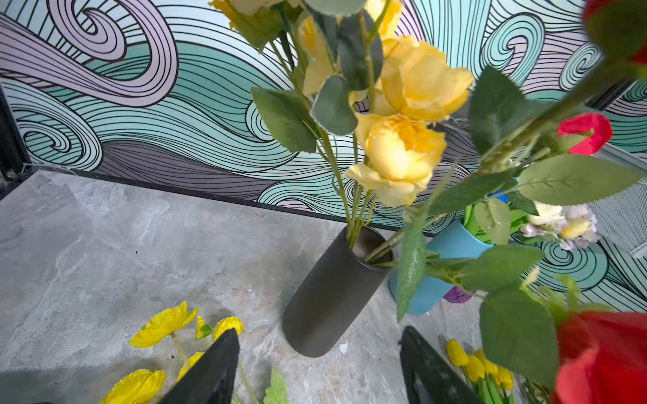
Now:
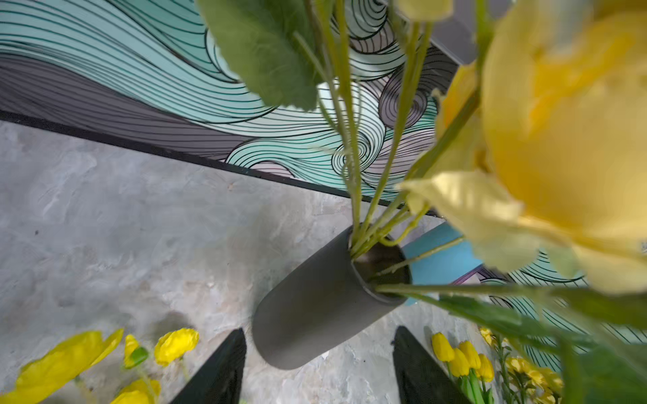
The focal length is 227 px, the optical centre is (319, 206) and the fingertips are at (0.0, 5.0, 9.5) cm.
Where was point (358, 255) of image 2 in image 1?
[350, 241]
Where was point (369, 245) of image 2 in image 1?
[355, 232]
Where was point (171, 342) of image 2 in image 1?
[225, 324]
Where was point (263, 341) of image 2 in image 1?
[291, 333]
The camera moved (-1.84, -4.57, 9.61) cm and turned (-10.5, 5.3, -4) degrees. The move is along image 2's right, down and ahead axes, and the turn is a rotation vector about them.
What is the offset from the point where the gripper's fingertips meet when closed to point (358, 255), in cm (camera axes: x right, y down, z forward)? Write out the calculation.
Same point in image 1: (350, 241)
Lens distortion: small
Corrected for the turn = (350, 241) rotated by (10.5, -5.3, 4) degrees = (328, 200)
Parallax in y = 200 - 255 = -55 px
Pixels from centre = 200 - 206 = -6 px
Depth = (focal length * move down - pixels from centre * move ahead) / parallax = (227 * (-4.57) - (-6) * 9.61) / (-55) = (-1037.39 - (-57.66)) / (-55) = -979.73 / (-55) = 17.8 cm
Right of the camera ≈ 3.0 cm
Down from the camera ≈ 3.6 cm
From the fingertips = (right, down, depth) - fingertips = (3.0, 3.6, 17.8) - (0.0, 5.0, 9.5) = (3.0, -1.4, 8.3) cm
Between the fingers? no
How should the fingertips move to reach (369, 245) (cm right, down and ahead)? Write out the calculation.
Same point in image 1: (355, 232)
Lens distortion: small
Corrected for the turn = (355, 232) rotated by (10.5, -5.3, 4) degrees = (333, 192)
Parallax in y = 192 - 245 = -53 px
Pixels from centre = 192 - 206 = -14 px
Depth = (focal length * move down - pixels from centre * move ahead) / parallax = (227 * (-4.57) - (-14) * 9.61) / (-53) = (-1037.39 - (-134.54)) / (-53) = -902.85 / (-53) = 17.0 cm
Right of the camera = (x - centre x) * depth / focal length = (369 - 319) * 17.0 / 227 = 3.7 cm
Down from the camera = (y - centre y) * depth / focal length = (245 - 206) * 17.0 / 227 = 2.9 cm
From the fingertips = (right, down, depth) - fingertips = (3.7, 2.9, 17.0) - (0.0, 5.0, 9.5) = (3.7, -2.1, 7.5) cm
Between the fingers? no
